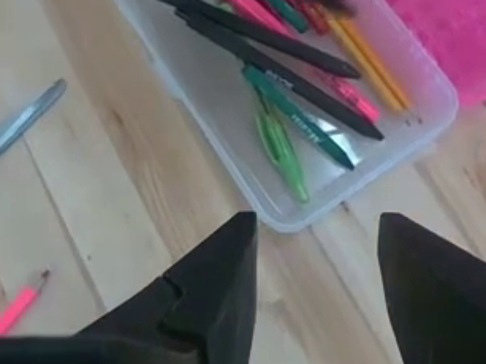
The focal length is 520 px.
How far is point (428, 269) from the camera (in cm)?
8.0
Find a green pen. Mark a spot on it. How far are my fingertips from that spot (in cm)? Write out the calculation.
Where the fingertips would meet: pixel (322, 233), depth ≈ 10.9 cm
Green pen: pixel (257, 78), depth ≈ 30.4 cm
Forward = object depth − fingertip depth = 30.4 − 10.9 = 19.5 cm
Right of the fingertips ≈ -1.9 cm
Down from the fingertips ≈ -5.8 cm
Distance = √(forward² + right² + down²) = √(19.5² + (-1.9)² + (-5.8)²) = 20.4 cm
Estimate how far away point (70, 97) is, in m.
0.311
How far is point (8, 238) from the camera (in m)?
0.287
